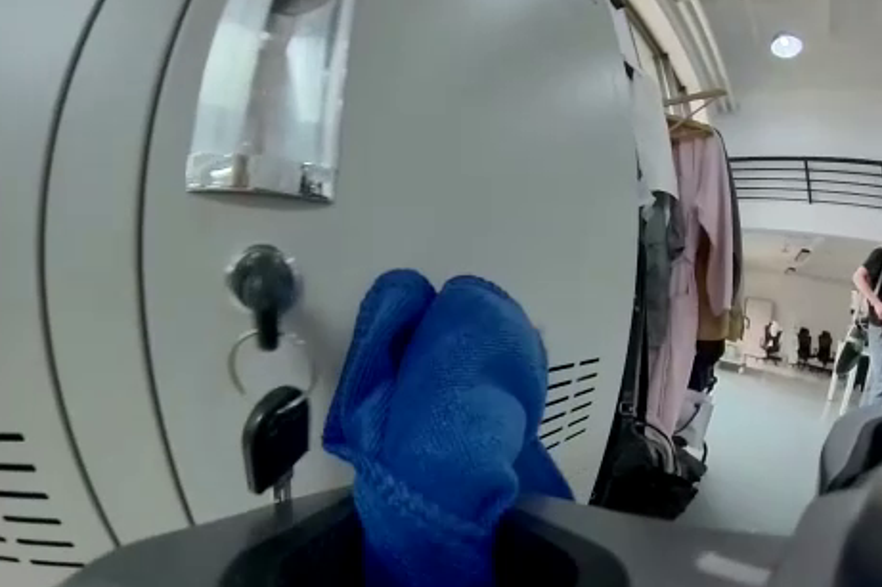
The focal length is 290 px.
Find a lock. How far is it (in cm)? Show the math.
Pixel: (263, 278)
Opposite edges: (243, 307), (297, 277)
Apparent size = sqrt((297 - 243)^2 + (307 - 277)^2) = 62 px
Actual size: about 1.7 cm
Depth = focal length * actual size / apparent size = 290 * 1.7 / 62 = 8.0 cm
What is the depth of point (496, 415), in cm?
7.9
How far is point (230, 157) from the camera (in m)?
0.07
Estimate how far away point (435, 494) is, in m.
0.07
